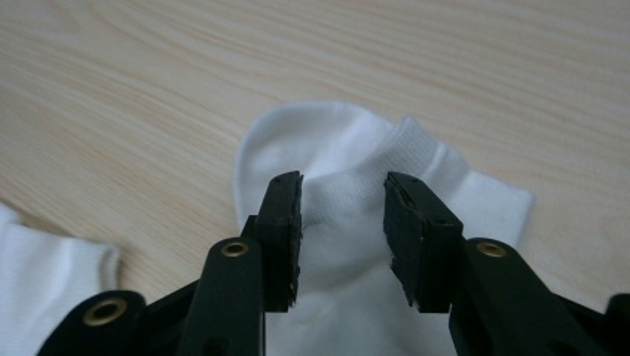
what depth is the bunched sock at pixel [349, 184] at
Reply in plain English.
I'd say 10.0cm.
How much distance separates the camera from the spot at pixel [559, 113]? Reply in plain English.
I'd estimate 14.2cm.
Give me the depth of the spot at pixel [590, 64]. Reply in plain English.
Close to 15.4cm.
